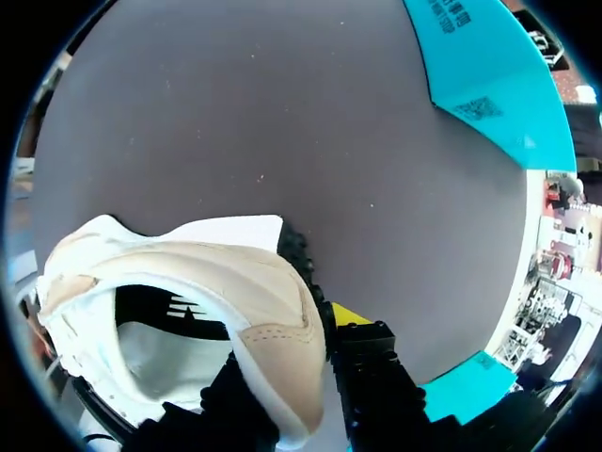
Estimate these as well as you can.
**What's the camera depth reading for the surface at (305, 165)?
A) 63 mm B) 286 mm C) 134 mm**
C

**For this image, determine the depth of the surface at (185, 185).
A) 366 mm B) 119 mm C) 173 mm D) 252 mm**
B

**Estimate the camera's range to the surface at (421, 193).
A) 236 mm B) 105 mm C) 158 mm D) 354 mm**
C

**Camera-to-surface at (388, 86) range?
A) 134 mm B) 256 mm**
A

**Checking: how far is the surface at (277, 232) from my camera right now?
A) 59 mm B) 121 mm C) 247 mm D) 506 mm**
B

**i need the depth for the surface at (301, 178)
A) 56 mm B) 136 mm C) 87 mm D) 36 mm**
B

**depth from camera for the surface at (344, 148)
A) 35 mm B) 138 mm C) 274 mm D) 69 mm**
B

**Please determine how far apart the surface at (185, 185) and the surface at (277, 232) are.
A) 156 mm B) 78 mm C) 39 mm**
B

